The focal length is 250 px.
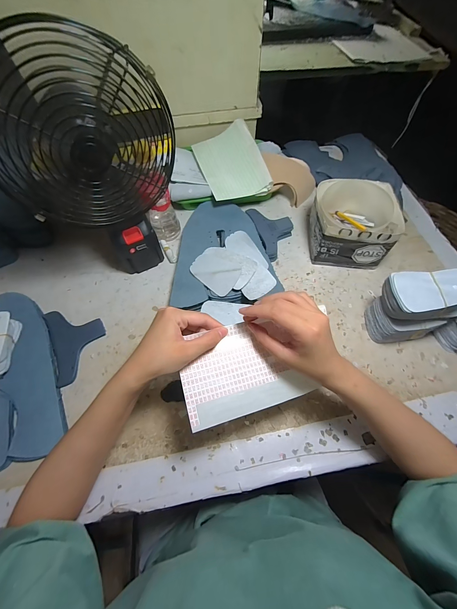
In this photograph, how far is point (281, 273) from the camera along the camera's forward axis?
1.660 feet

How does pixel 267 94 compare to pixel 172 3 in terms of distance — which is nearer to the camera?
pixel 172 3

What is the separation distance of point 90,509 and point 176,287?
1.115 ft

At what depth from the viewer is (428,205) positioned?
1084 mm

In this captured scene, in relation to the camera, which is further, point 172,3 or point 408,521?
point 172,3

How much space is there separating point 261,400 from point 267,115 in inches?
103.42

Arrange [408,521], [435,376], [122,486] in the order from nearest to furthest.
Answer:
[408,521] < [122,486] < [435,376]

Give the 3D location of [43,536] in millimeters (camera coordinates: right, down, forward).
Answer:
(-187, 234, 255)

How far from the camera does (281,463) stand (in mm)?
355

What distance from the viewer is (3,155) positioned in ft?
0.837

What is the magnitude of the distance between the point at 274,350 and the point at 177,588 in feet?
0.735

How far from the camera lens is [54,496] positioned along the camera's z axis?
26.6 centimetres

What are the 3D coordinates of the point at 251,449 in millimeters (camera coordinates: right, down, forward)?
(33, 208, 363)

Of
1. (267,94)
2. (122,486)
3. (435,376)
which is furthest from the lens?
(267,94)

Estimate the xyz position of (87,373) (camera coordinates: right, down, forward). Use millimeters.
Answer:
(-233, 115, 419)

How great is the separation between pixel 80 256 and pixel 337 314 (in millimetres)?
526

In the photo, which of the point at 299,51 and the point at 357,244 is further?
the point at 299,51

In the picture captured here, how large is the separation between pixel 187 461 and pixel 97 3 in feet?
2.387

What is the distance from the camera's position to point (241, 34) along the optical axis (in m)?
0.472

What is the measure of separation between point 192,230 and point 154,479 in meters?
0.430

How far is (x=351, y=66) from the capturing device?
64.6 centimetres

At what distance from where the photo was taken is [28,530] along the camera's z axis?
0.836 ft

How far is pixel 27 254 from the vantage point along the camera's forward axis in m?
0.533
